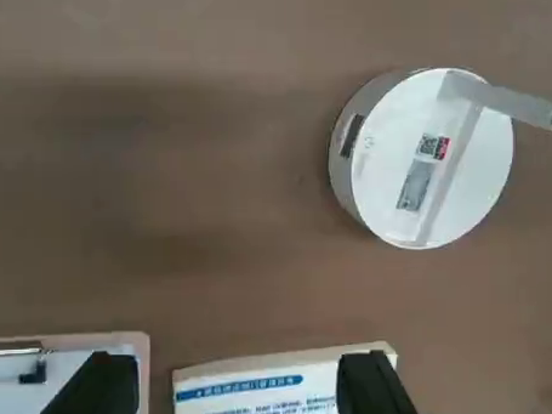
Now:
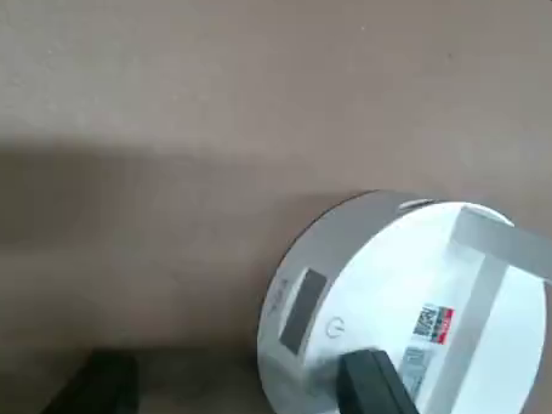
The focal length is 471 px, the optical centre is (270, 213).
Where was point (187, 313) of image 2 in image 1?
[287, 144]
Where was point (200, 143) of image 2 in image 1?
[291, 44]
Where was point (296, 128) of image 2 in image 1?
[347, 29]
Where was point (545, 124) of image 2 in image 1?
[535, 9]
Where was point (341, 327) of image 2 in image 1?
[371, 142]
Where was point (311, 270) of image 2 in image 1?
[357, 114]
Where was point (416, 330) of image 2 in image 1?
[423, 150]
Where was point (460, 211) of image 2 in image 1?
[446, 74]
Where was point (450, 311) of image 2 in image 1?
[447, 139]
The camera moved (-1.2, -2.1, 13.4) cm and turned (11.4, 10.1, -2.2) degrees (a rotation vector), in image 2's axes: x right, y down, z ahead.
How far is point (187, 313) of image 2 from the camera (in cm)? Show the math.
Same point in image 1: (287, 144)
Lens distortion: small
Without the rotation = (287, 144) rotated by (-11.4, -10.1, 2.2) degrees = (204, 237)
Shift in y = 237 - 313 = -76 px
Pixels from centre = 237 - 213 = 24 px
Depth = (focal length · move down - pixels from centre · move ahead) / shift = (471 · (-2.1) - 24 · 13.4) / (-76) = (-989.1 - 321.6) / (-76) = -1310.7 / (-76) = 17.2 cm
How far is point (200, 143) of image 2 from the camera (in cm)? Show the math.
Same point in image 1: (291, 44)
Lens distortion: small
Without the rotation = (291, 44) rotated by (-11.4, -10.1, 2.2) degrees = (213, 143)
Shift in x = 213 - 200 = 13 px
Pixels from centre = 213 - 270 = -57 px
Depth = (focal length · move right - pixels from centre · move ahead) / shift = (471 · (-1.2) - (-57) · 13.4) / 13 = (-565.2 - (-763.8)) / 13 = 198.6 / 13 = 15.3 cm
